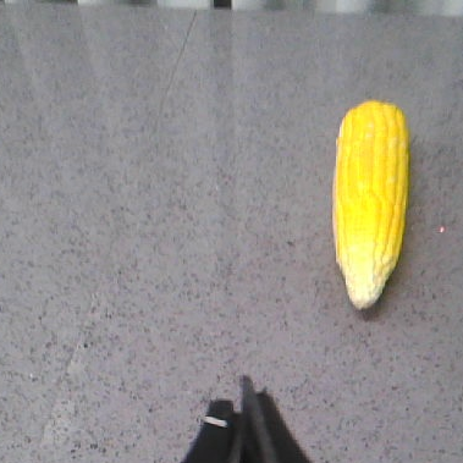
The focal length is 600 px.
### Exercise: find the lateral displacement from the fingertips to the whole cob at pixel (x=371, y=199). [cm]
If it isn't there, say n/a.
right by 8

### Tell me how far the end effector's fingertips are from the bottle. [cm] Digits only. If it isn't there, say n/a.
n/a

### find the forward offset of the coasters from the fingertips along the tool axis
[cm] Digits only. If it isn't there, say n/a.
n/a

